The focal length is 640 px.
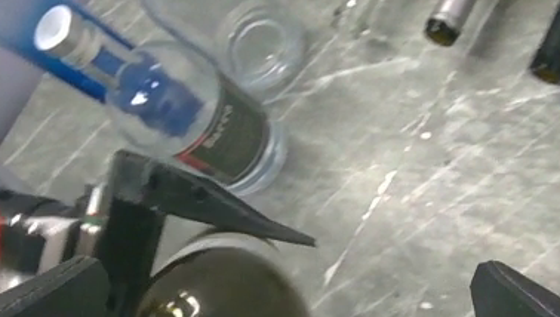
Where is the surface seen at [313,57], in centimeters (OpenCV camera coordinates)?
(3.3, -9.8, 63.3)

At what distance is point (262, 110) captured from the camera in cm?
57.8

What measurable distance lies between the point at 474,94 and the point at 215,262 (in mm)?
351

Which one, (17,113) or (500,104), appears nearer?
(500,104)

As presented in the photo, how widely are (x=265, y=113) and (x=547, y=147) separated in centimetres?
24.3

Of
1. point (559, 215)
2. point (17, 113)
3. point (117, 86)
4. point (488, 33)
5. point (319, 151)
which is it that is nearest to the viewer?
point (559, 215)

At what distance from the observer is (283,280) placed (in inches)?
10.10

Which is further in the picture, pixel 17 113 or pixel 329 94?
pixel 17 113

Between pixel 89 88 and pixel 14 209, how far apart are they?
0.806 feet

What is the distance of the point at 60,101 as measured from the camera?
81.0cm

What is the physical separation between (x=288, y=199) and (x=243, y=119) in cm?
9.0

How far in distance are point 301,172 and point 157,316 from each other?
0.369 m

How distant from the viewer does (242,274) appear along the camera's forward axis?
24.5 centimetres

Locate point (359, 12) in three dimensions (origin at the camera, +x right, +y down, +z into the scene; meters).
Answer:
(0.077, -0.139, 0.621)

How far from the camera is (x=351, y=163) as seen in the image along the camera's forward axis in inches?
22.35

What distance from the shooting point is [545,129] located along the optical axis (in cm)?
49.1

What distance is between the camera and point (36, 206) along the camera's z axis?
0.328 meters

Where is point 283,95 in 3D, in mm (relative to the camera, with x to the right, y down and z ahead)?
(4, -61, 634)

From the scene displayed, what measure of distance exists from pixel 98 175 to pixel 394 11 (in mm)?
369

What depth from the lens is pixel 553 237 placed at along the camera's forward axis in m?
0.459

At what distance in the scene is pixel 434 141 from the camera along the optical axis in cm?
53.4

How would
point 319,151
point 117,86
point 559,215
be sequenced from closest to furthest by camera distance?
point 559,215, point 117,86, point 319,151

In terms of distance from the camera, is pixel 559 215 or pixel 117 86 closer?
pixel 559 215
